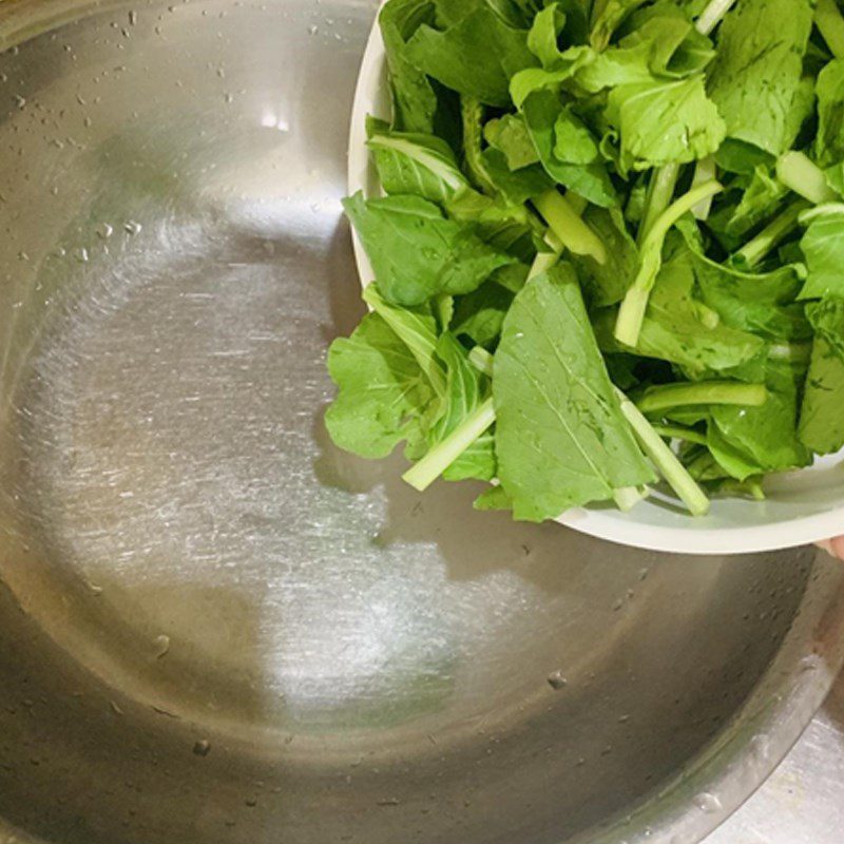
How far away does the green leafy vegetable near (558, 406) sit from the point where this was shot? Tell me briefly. Looks like 471 millimetres.
